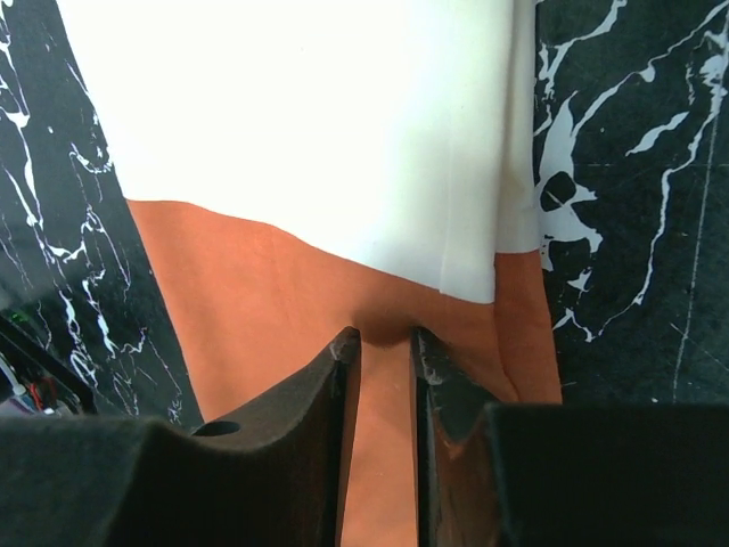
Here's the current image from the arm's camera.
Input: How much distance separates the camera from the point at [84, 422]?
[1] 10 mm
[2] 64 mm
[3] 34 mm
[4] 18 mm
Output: [3]
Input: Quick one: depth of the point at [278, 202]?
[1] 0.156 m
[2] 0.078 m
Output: [1]
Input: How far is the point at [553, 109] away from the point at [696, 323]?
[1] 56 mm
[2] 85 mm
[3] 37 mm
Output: [1]
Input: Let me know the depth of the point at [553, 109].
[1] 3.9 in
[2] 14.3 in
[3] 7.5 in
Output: [1]
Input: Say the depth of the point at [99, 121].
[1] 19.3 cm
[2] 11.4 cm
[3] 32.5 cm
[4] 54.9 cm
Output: [1]
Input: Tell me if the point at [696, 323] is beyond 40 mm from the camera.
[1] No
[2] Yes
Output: [2]
